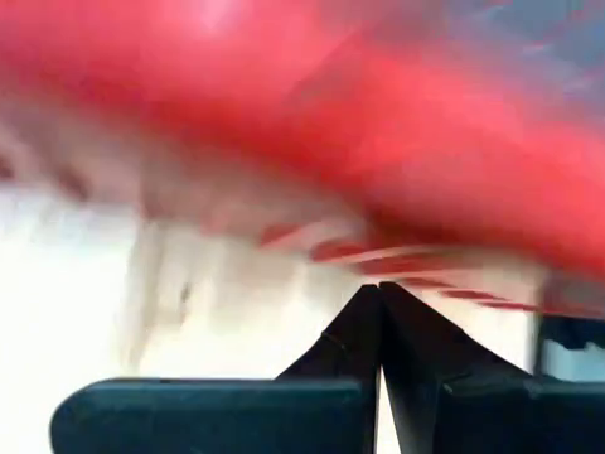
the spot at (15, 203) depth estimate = 21cm
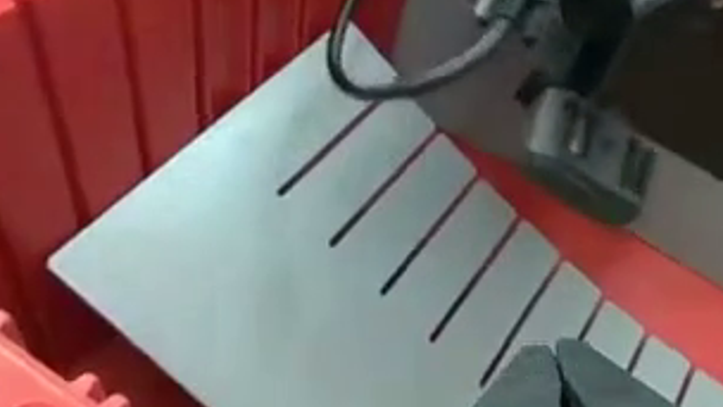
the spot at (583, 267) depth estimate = 36cm
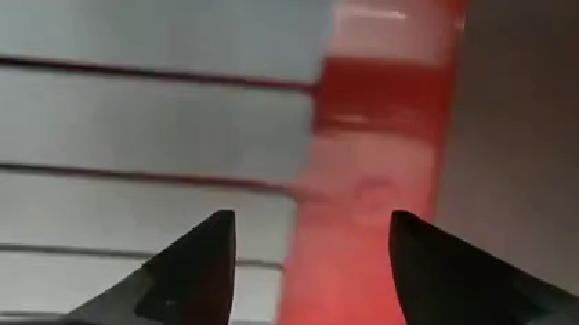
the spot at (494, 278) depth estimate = 7cm
